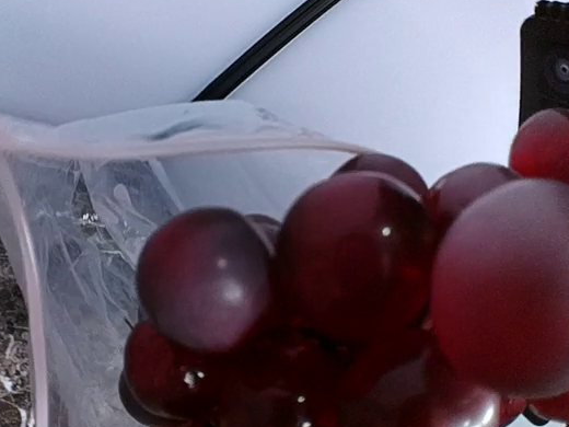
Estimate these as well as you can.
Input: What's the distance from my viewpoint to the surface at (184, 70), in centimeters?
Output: About 59.2 centimeters
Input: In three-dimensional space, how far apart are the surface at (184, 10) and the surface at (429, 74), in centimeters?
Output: About 41.3 centimeters
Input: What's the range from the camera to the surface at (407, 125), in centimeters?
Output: About 59.4 centimeters
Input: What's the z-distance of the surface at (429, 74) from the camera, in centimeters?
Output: About 58.2 centimeters
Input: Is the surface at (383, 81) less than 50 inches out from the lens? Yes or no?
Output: Yes
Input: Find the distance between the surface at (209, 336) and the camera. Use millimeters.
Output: About 63 millimeters
